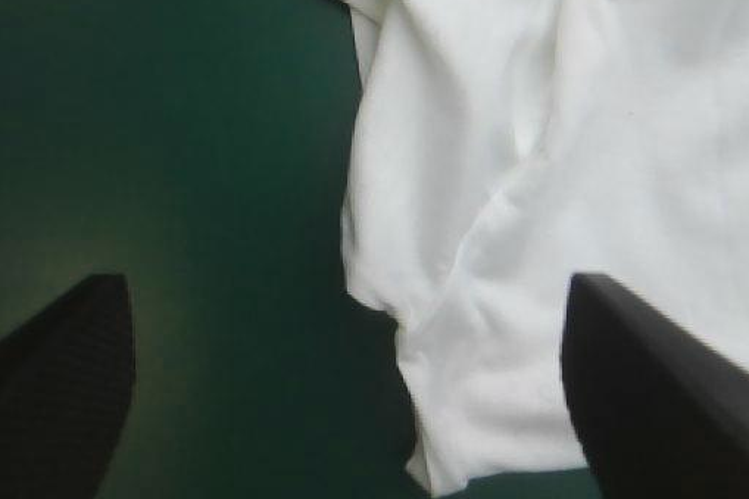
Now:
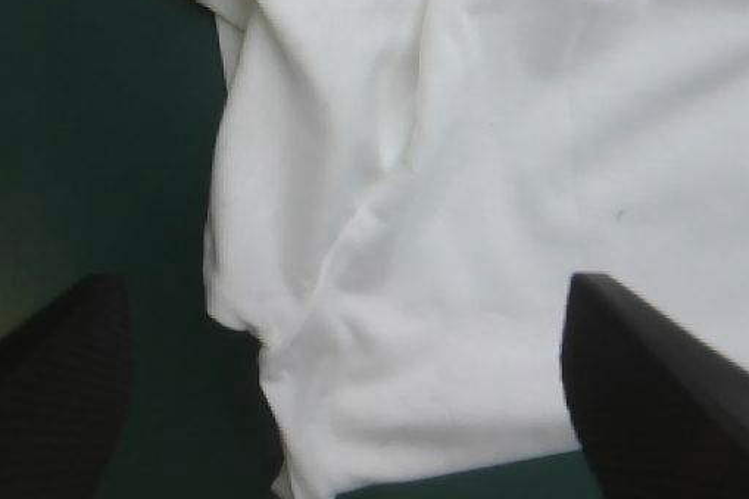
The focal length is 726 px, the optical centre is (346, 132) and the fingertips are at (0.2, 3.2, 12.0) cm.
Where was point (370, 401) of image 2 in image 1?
[504, 388]
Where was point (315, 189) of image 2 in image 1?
[451, 174]
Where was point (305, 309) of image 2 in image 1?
[441, 293]
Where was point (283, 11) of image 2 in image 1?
[421, 1]
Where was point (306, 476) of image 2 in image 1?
[442, 458]
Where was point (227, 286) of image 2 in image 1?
[366, 266]
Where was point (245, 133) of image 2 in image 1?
[382, 120]
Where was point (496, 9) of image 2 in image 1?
out of view
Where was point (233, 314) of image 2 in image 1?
[372, 293]
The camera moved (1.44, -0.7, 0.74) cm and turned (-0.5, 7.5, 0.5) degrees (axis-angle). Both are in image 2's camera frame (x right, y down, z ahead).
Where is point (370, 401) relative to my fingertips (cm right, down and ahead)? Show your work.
Match in image 1: (504, 388)
Lens distortion: small
Corrected for the turn = (504, 388) rotated by (0.5, -7.5, -0.5) degrees = (408, 375)
Parallax in x = 408 - 370 = 38 px
Pixels from centre = 408 - 346 = 62 px
Depth = (focal length × move right - pixels from centre × move ahead) / parallax = (726 × 1.44 - 62 × 0.74) / 38 = (1045.44 - 45.88) / 38 = 999.56 / 38 = 26.3 cm
Right of the camera = (x - centre x) × depth / focal length = (370 - 346) × 26.3 / 726 = 0.9 cm
Down from the camera = (y - centre y) × depth / focal length = (401 - 132) × 26.3 / 726 = 9.7 cm
From the fingertips = (right, down, depth) - fingertips = (0.9, 9.7, 26.3) - (0.2, 3.2, 12.0) = (0.7, 6.5, 14.3) cm
Between the fingers? no
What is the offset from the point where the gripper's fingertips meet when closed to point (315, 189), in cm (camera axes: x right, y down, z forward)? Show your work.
Match in image 1: (451, 174)
Lens distortion: small
Corrected for the turn = (451, 174) rotated by (0.5, -7.5, -0.5) degrees = (356, 167)
Parallax in x = 356 - 315 = 41 px
Pixels from centre = 356 - 346 = 10 px
Depth = (focal length × move right - pixels from centre × move ahead) / parallax = (726 × 1.44 - 10 × 0.74) / 41 = (1045.44 - 7.4) / 41 = 1038.04 / 41 = 25.3 cm
Right of the camera = (x - centre x) × depth / focal length = (315 - 346) × 25.3 / 726 = -1.1 cm
Down from the camera = (y - centre y) × depth / focal length = (189 - 132) × 25.3 / 726 = 2.0 cm
From the fingertips = (right, down, depth) - fingertips = (-1.1, 2.0, 25.3) - (0.2, 3.2, 12.0) = (-1.3, -1.2, 13.3) cm
Between the fingers? no
